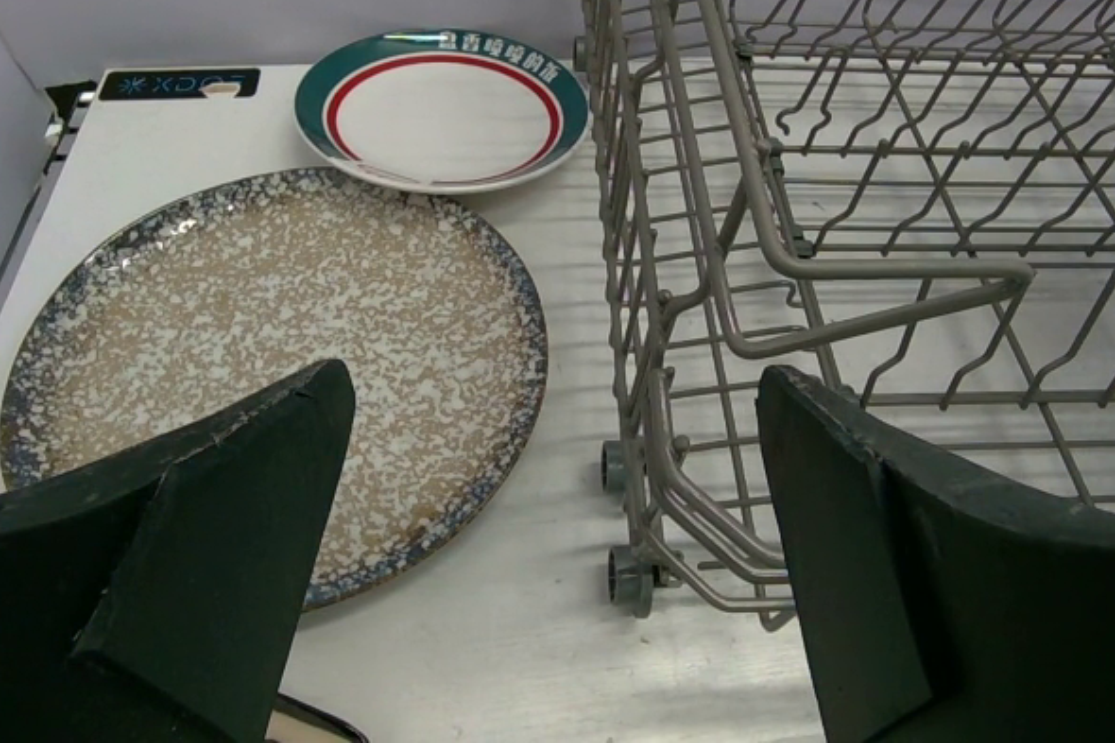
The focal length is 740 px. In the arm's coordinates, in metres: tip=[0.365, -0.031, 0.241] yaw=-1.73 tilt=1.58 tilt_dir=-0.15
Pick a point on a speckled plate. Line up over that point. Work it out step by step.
Speckled plate: at (257, 278)
Spot straight below the gripper: (526, 663)
Error right in the picture ≈ -0.169 m
Error up in the picture ≈ 0.200 m
Picture right, in the arm's axes = (cos(yaw), sin(yaw)) = (cos(-1.73), sin(-1.73)) = (-0.159, -0.987)
Picture up, in the arm's axes = (-sin(yaw), cos(yaw)) = (0.987, -0.159)
Move = error right × picture right + error up × picture up = -0.169 × (-0.159, -0.987) + 0.200 × (0.987, -0.159) = (0.224, 0.135) m
Goal = tip + move = (0.365, -0.031) + (0.224, 0.135) = (0.589, 0.104) m
Distance to move = √(0.224² + 0.135²) = 0.262 m
Lined up before moving (within 0.02 m)? 0.262 ≥ 0.02, so no
